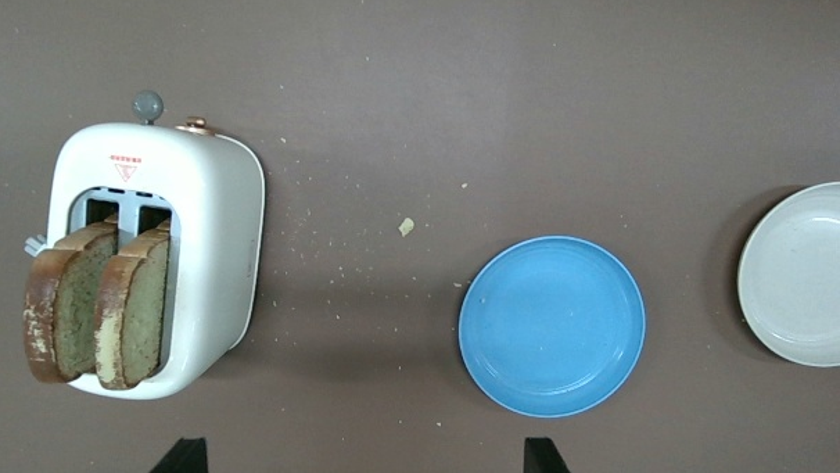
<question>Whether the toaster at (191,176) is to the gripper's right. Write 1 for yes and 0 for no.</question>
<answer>0</answer>
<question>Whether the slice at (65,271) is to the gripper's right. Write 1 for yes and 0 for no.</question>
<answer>0</answer>
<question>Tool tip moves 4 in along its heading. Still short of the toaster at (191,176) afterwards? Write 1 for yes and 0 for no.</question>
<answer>1</answer>
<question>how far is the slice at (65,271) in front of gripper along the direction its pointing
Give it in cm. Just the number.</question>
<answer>19.8</answer>
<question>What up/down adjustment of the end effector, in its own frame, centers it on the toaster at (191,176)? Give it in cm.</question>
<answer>up by 9.3</answer>
